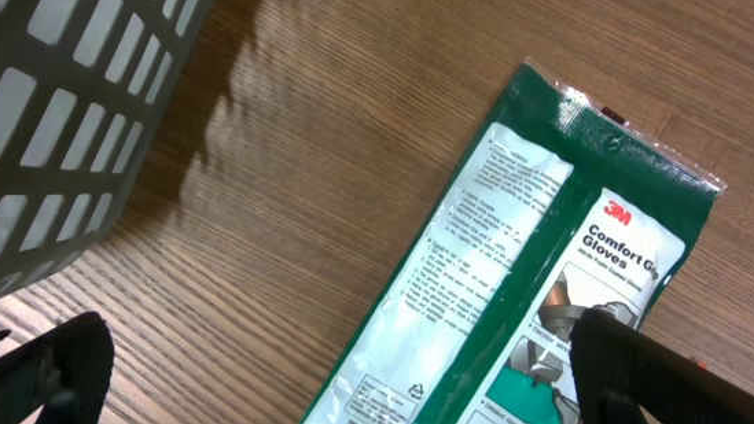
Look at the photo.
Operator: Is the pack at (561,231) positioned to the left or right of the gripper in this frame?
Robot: right
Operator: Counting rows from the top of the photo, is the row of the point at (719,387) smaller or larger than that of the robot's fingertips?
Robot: larger
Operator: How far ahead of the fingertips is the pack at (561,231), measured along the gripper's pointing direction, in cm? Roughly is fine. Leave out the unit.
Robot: 14
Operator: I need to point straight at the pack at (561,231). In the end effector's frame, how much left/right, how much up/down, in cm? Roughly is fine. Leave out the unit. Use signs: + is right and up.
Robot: 12, -6
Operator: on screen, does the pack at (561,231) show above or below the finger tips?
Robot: above
